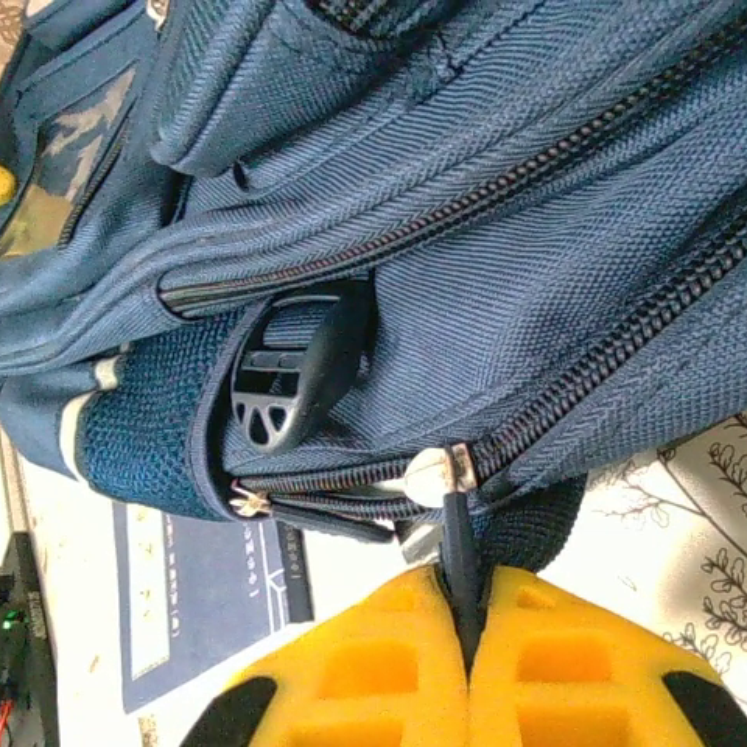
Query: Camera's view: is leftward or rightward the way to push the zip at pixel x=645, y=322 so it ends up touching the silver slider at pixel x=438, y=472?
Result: leftward
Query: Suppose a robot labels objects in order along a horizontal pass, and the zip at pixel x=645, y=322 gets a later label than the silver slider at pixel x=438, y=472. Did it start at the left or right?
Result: left
